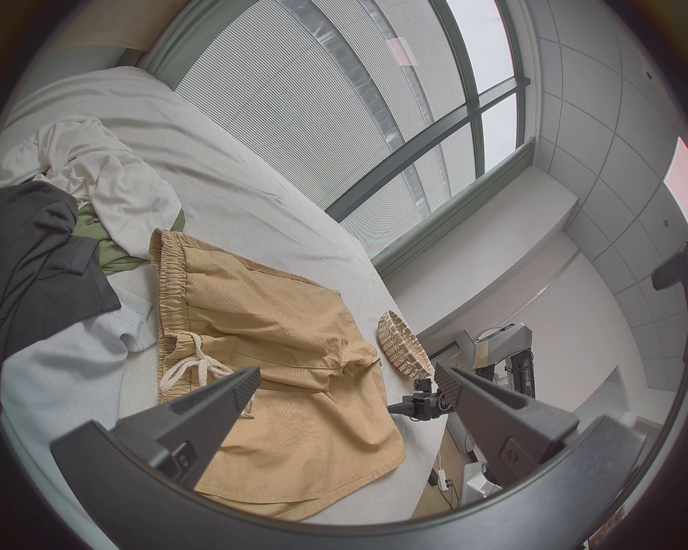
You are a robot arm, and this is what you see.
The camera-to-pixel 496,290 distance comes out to 1.94 metres.
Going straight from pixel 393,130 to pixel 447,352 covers 2.55 metres.
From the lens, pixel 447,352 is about 2.18 metres away.
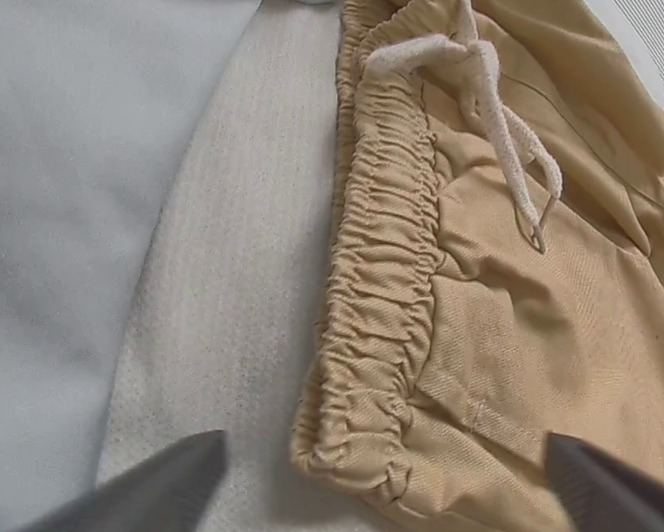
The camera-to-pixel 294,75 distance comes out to 0.13 metres.
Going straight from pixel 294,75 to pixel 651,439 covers 0.25 metres.
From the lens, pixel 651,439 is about 0.18 metres away.
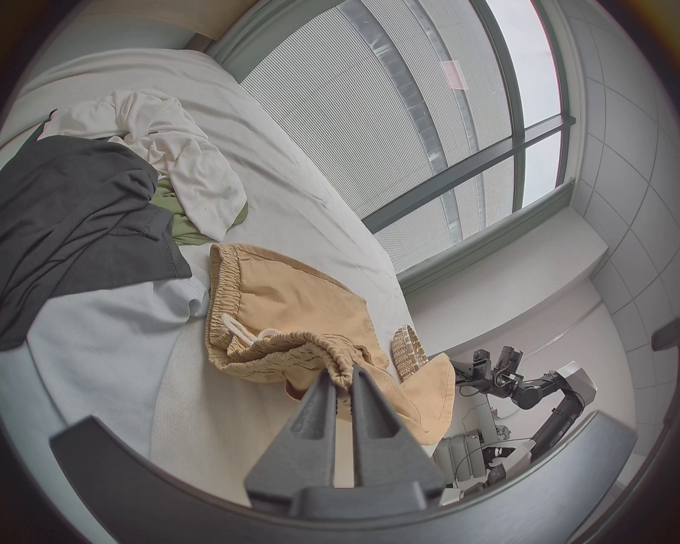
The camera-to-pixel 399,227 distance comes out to 1.57 metres.
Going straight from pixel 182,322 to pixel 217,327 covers 0.04 metres.
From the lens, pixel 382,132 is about 1.00 metres away.
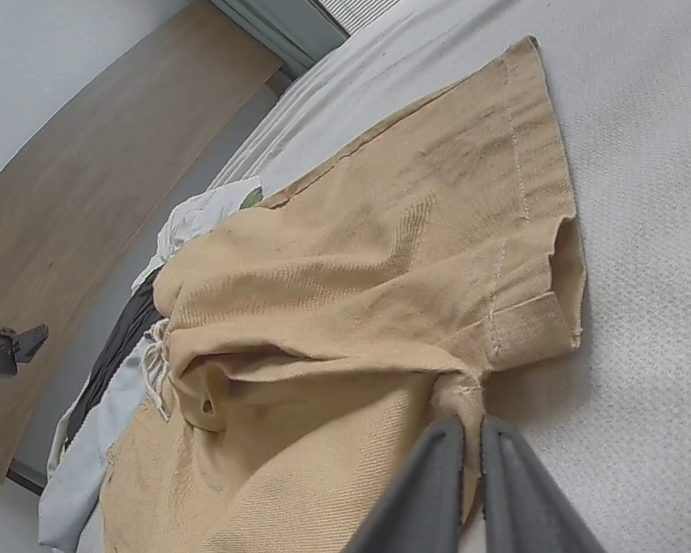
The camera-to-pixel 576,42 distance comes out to 0.18 metres.
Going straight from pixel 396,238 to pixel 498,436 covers 0.13 metres.
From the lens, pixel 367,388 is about 0.13 metres away.
